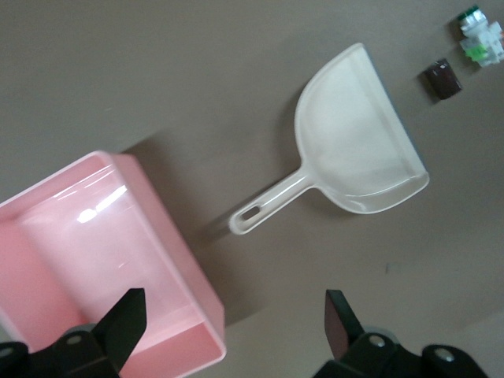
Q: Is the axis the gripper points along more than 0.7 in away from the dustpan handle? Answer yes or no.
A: Yes.
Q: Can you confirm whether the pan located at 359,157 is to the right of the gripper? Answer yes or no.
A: Yes.
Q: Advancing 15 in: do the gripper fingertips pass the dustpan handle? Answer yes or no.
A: Yes.
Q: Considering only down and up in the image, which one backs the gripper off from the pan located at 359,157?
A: down
